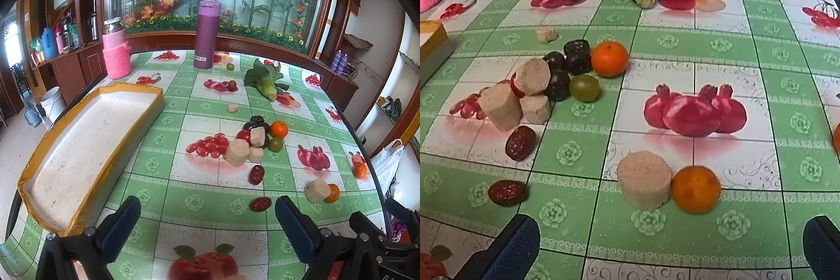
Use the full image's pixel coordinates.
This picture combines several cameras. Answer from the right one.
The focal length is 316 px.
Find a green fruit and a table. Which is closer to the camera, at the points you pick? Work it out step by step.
Green fruit: at (585, 88), depth ≈ 26.1 cm
Table: at (775, 72), depth ≈ 30.7 cm
Comparison: 26.1 < 30.7
Closer: green fruit
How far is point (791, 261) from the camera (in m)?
0.18
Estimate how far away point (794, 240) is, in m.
0.20
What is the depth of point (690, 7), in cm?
38.7
